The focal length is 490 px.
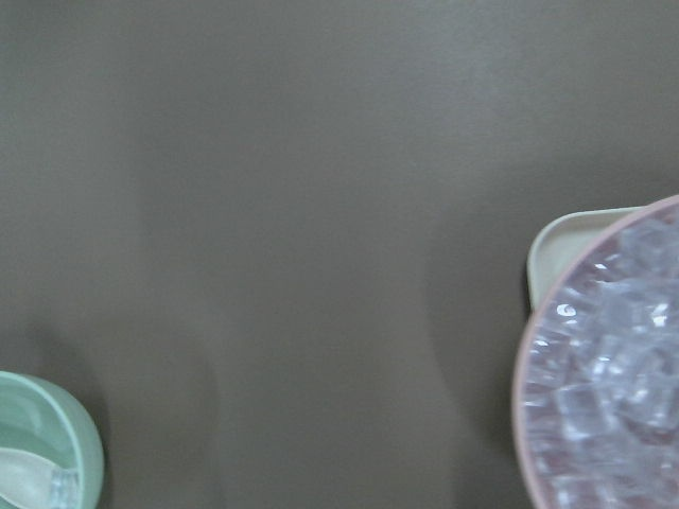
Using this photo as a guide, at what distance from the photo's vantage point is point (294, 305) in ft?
1.118

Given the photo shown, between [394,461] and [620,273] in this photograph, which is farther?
[394,461]

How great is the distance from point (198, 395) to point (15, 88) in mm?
290

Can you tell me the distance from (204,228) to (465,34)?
9.17 inches

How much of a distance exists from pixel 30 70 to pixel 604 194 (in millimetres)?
444

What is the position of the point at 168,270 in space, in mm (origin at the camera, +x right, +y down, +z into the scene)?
(-126, 13, 357)

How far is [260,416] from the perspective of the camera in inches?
13.16

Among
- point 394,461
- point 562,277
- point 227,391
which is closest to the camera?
point 562,277

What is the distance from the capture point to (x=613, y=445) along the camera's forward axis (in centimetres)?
25.2

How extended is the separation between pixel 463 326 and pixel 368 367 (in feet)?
0.224

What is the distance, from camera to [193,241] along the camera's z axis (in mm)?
357

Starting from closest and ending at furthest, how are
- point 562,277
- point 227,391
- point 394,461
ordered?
point 562,277 → point 394,461 → point 227,391

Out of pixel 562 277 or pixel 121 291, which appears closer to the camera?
pixel 562 277

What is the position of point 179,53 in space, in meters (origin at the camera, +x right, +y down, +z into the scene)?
(-0.124, -0.154, 0.378)

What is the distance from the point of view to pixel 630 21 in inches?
13.12

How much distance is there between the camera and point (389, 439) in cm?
32.1

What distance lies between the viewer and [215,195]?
359mm

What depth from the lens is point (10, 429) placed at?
346 millimetres

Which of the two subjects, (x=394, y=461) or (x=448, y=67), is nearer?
(x=394, y=461)

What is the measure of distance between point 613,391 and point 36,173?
1.378ft

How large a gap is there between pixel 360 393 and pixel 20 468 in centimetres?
23.6

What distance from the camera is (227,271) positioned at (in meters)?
0.350

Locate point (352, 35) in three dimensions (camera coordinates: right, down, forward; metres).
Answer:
(0.009, -0.160, 0.360)
